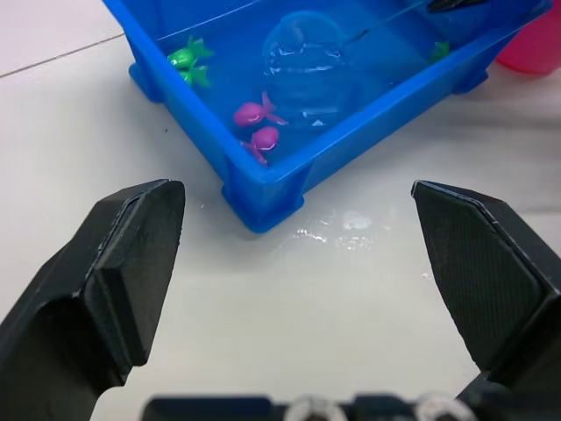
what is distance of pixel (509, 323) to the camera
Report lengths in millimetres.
About 62mm.

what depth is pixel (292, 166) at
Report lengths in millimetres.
About 183mm.

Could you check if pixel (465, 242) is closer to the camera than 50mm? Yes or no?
No.

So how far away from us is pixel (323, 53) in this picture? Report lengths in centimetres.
About 29.3cm.

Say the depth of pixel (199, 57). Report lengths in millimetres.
About 288mm.

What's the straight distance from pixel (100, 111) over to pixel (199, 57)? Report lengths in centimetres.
About 9.4cm.

